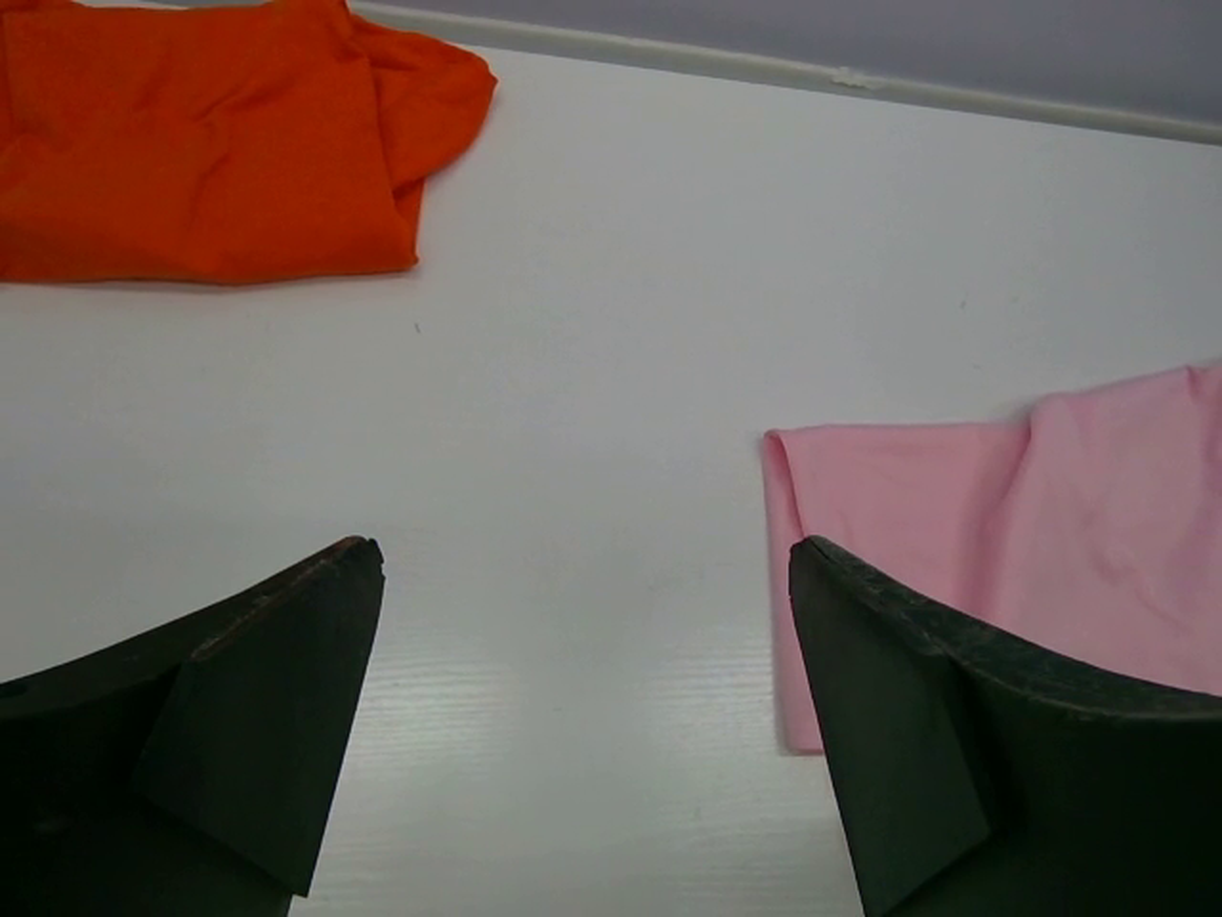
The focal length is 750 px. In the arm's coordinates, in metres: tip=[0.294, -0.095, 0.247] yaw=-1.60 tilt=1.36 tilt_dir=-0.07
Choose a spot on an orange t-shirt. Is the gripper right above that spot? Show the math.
Orange t-shirt: at (231, 144)
Going straight down, the gripper lands at: (521, 723)
Offset right in the image ≈ -0.185 m
Offset up in the image ≈ 0.309 m
Image right, in the arm's axes = (cos(yaw), sin(yaw)) = (cos(-1.60), sin(-1.60)) = (-0.029, -1.000)
Image up, in the arm's axes = (-sin(yaw), cos(yaw)) = (1.000, -0.029)
Move = offset right · image right + offset up · image up = -0.185 · (-0.029, -1.000) + 0.309 · (1.000, -0.029) = (0.314, 0.176) m
Target = tip + move = (0.294, -0.095) + (0.314, 0.176) = (0.608, 0.081) m
Length of the move = √(0.314² + 0.176²) = 0.360 m
Lined up (within 0.02 m)? 0.360 ≥ 0.02, so no
